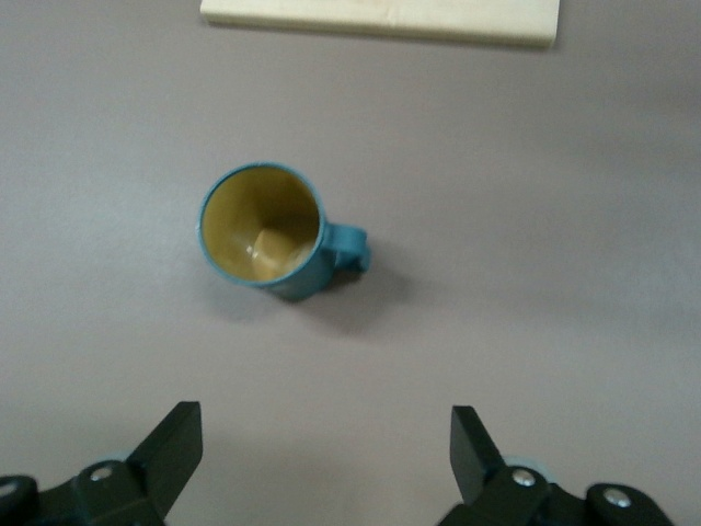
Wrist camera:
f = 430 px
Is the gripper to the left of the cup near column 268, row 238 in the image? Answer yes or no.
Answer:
no
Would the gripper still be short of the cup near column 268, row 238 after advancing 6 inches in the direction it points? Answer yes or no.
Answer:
yes
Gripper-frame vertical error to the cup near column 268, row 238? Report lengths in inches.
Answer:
2.7 inches up
